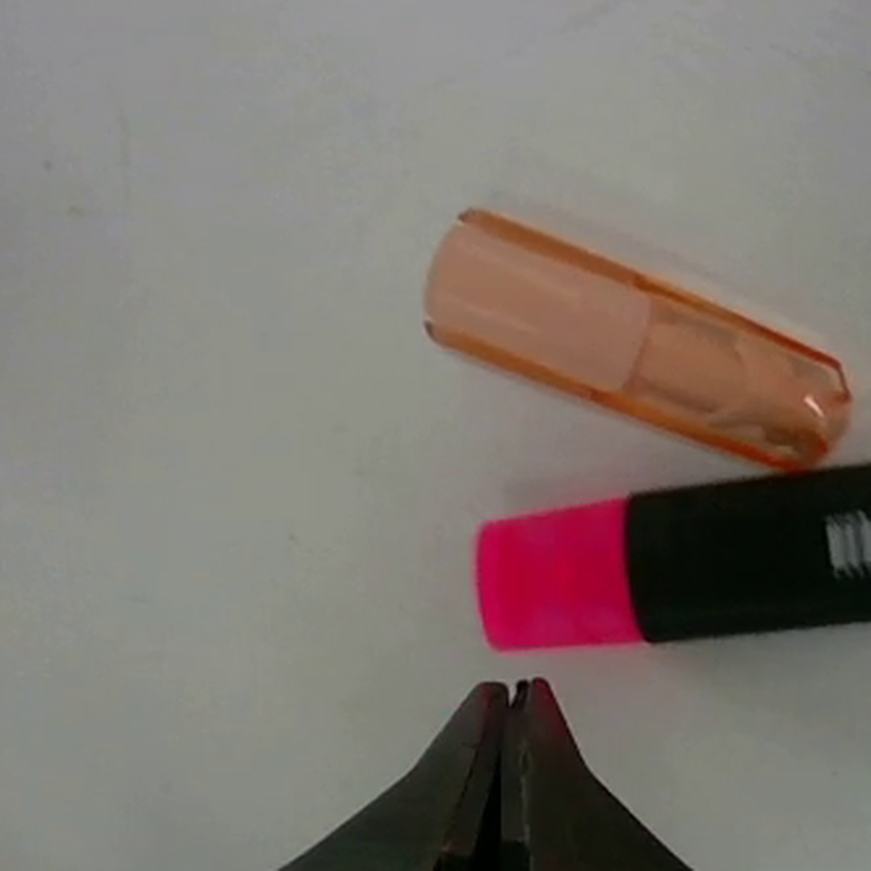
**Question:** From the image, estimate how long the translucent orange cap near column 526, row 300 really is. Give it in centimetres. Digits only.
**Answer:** 8.3

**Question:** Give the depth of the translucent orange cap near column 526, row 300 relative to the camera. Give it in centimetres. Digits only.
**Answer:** 19.0

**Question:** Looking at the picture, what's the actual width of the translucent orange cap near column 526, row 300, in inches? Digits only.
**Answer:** 0.9

